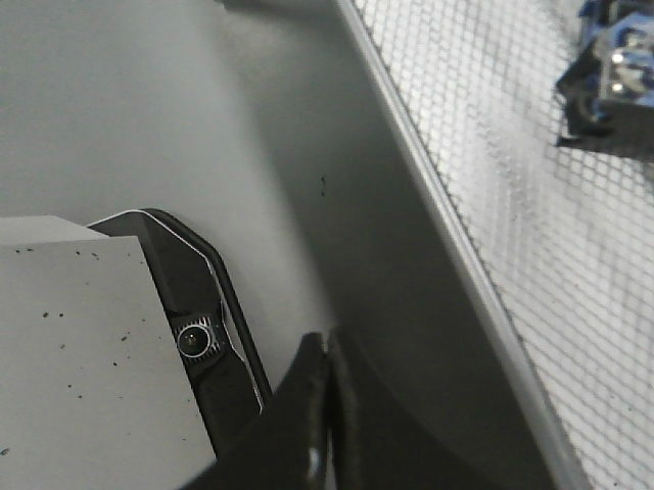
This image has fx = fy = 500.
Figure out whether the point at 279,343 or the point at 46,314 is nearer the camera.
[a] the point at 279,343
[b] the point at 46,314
[b] the point at 46,314
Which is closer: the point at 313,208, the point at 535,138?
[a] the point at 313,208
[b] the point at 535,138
[b] the point at 535,138
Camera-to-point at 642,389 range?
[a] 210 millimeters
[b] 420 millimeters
[a] 210 millimeters
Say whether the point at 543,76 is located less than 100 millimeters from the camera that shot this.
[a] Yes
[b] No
[b] No
